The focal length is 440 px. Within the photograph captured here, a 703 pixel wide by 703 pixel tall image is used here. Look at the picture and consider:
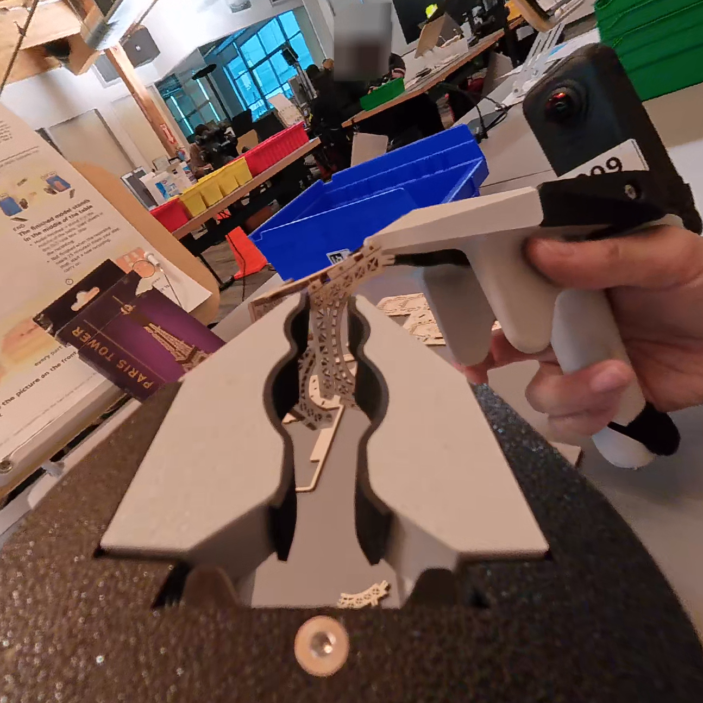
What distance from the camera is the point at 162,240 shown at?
1.551 feet

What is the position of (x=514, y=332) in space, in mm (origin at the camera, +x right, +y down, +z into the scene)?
(58, -8, 163)

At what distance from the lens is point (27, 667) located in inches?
1.94

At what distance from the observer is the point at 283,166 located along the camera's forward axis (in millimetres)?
2071

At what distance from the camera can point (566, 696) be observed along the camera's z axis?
0.048m

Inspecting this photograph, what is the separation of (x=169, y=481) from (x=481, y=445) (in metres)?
0.056

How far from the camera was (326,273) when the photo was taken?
15.3cm

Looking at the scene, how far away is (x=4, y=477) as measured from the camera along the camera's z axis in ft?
1.073

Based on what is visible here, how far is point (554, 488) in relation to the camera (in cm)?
7.6

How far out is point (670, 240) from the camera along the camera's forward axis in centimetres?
17.5

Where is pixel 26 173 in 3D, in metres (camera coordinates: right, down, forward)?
(-0.333, -0.184, 0.423)

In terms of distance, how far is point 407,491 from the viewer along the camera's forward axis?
7.4 cm

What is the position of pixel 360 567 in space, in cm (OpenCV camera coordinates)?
(0.4, 12.4, 25.5)
